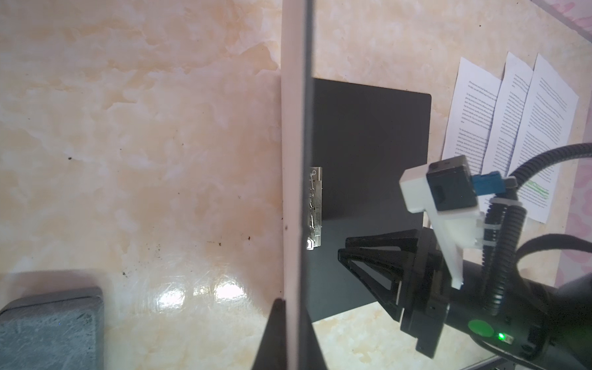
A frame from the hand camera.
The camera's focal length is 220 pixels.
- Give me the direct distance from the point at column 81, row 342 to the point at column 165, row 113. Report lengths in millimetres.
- 204 millimetres.
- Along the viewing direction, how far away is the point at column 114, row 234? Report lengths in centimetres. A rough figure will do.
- 21 centimetres.
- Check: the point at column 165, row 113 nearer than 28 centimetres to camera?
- Yes.
